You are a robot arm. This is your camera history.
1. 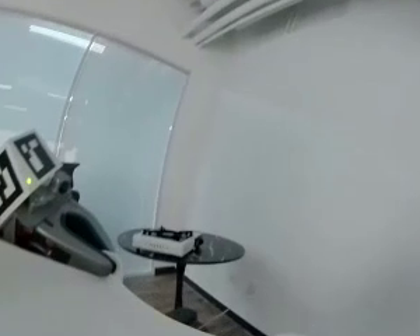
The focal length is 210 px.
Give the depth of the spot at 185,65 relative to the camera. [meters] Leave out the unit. 2.68
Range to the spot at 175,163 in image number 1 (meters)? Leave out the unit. 2.62
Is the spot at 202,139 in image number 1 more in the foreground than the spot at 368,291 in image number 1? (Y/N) N.
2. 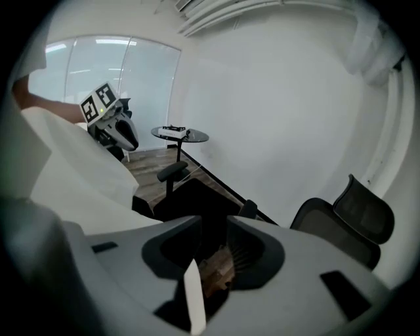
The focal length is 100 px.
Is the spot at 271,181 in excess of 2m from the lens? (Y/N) N.
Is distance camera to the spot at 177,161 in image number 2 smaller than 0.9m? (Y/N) N.
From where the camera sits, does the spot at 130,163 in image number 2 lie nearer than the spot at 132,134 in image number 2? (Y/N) N.
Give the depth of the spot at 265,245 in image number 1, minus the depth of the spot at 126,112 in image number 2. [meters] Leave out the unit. 0.55
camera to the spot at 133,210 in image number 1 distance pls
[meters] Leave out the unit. 2.38
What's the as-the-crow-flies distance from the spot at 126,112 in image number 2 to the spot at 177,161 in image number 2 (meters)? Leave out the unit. 1.00
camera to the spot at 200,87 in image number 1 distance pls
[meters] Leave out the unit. 2.77
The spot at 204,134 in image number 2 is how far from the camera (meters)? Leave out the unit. 1.41
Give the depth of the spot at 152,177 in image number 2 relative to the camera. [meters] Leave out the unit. 1.47
